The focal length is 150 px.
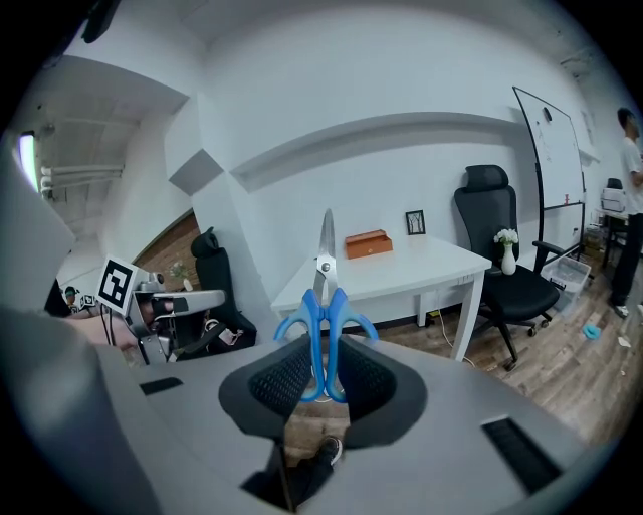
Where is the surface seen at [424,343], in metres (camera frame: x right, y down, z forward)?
(0.888, 0.750, 1.073)

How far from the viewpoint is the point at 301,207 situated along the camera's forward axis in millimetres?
1154

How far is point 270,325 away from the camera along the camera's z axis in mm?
1226

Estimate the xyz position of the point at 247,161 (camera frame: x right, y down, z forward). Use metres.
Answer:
(-0.536, -0.688, 0.918)

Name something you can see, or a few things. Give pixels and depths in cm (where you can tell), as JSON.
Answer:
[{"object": "chair", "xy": [479, 215]}, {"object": "table", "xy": [422, 271], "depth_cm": 55.5}, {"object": "scissors", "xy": [326, 293]}]

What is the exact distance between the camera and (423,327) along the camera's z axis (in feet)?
4.035

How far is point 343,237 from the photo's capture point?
3.878ft

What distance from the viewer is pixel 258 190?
115.2 cm

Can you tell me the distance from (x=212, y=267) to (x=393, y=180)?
59.73 inches

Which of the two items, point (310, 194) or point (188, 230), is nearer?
point (310, 194)

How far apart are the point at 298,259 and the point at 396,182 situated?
98.8 centimetres

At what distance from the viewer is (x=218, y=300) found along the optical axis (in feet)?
0.653

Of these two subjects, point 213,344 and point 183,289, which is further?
point 183,289

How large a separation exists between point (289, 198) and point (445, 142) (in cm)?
137.7

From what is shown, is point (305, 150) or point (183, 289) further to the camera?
point (183, 289)

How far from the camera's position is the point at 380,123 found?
842 millimetres

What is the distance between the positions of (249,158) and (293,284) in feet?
3.060

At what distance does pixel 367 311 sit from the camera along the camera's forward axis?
4.475 ft
